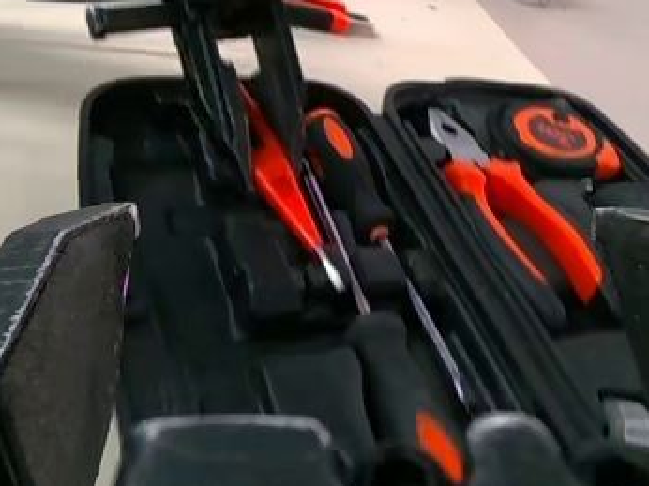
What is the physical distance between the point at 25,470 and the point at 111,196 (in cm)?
23.7

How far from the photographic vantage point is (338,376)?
247 millimetres

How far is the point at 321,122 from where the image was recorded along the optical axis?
344 millimetres

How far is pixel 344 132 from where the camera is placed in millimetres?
341

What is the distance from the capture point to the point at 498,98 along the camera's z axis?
405mm

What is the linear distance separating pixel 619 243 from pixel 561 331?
0.202 metres

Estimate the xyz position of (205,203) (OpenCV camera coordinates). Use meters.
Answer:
(-0.050, -0.017, 0.308)

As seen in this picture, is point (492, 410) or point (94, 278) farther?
point (492, 410)

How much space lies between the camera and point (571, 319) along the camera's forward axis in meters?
0.295

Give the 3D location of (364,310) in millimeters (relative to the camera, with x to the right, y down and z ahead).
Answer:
(15, 24, 273)

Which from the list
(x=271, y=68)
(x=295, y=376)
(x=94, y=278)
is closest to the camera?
(x=94, y=278)

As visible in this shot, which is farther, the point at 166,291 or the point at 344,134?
the point at 344,134

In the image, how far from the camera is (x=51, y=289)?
0.229 feet

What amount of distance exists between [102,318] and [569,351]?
9.03 inches

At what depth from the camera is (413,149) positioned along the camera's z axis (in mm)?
341

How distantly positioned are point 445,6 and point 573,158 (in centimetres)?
24.0

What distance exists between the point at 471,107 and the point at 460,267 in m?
0.138

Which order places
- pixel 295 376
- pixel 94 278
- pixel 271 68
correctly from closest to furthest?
pixel 94 278 → pixel 295 376 → pixel 271 68

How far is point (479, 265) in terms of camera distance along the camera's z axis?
0.964ft

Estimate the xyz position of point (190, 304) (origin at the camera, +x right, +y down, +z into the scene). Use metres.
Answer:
(-0.048, 0.022, 0.268)

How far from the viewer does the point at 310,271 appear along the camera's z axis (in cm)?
27.9

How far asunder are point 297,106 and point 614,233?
23.1 cm
